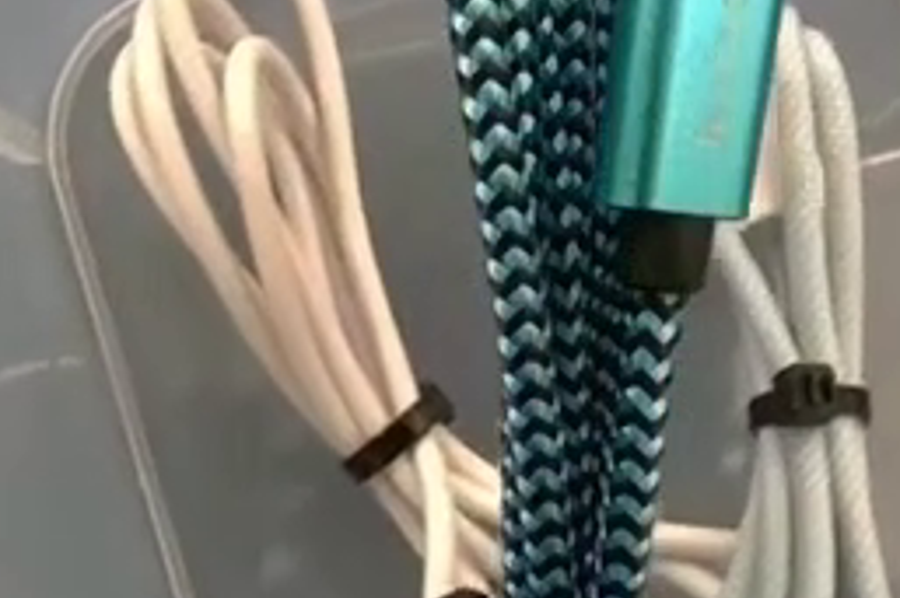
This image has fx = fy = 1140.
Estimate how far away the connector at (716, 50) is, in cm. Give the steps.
Physical size ≈ 1.0 cm
Edge pixels: (616, 35), (771, 59)
Size in pixels = sqrt((771 - 616)^2 + (59 - 35)^2) = 157 px
Distance = focal length * physical size / size in pixels = 1140 * 1.0 / 157 = 7.3 cm
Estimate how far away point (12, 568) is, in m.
0.176
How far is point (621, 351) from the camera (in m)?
0.080
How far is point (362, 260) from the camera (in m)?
0.148
